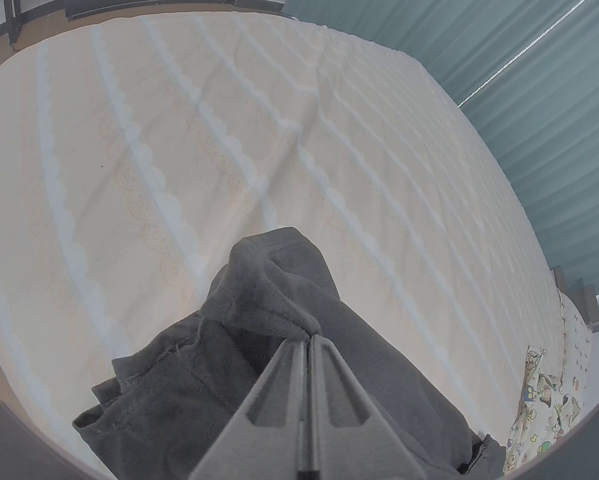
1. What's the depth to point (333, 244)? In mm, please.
206mm
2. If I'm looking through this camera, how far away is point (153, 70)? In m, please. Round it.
0.18m
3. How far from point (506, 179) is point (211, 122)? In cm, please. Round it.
120cm
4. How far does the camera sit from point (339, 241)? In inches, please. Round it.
8in
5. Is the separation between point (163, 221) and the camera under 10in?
yes
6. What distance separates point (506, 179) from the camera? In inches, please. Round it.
30in
